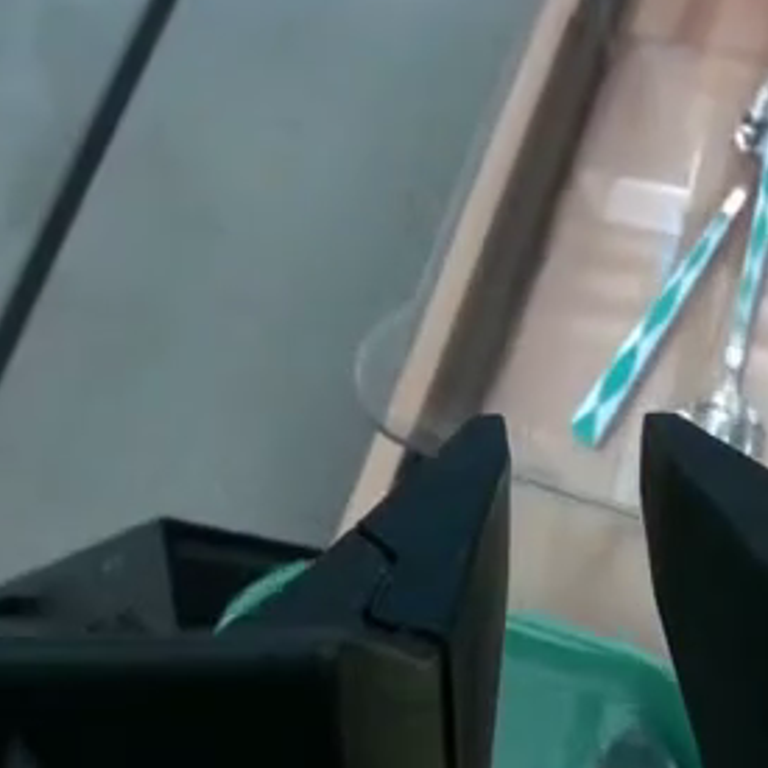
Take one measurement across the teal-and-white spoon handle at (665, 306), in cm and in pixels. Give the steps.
Physical span ≈ 13.8 cm
Endpoints: (579, 441), (742, 187)
Apparent span = √((742 - 579)² + (441 - 187)²) = 302 px
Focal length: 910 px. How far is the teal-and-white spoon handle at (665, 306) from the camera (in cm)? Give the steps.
Distance from the camera = focal length · physical span / apparent span = 910 · 13.8 / 302 = 41.6 cm
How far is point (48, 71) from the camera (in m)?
1.89
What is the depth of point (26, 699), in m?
0.04
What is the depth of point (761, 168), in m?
0.41
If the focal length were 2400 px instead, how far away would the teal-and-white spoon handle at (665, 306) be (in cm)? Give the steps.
Distance from the camera = focal length · physical span / apparent span = 2400 · 13.8 / 302 = 109.7 cm
